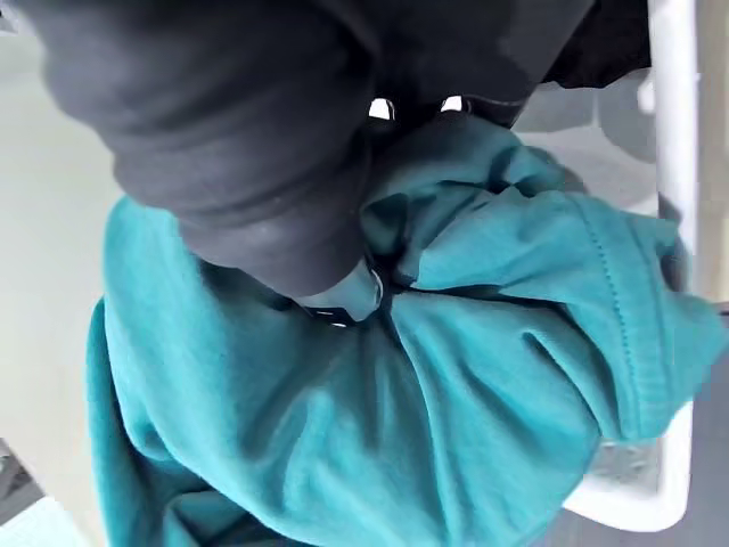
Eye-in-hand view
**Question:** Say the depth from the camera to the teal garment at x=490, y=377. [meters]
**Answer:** 0.088 m

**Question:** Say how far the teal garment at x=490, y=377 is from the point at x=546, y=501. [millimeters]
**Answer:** 34 mm

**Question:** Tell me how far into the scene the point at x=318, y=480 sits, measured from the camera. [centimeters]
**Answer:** 8.9 cm

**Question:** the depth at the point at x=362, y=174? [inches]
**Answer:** 2.8 in

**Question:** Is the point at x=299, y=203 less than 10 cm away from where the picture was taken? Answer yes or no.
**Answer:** yes

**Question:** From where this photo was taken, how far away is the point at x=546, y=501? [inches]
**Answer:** 3.4 in

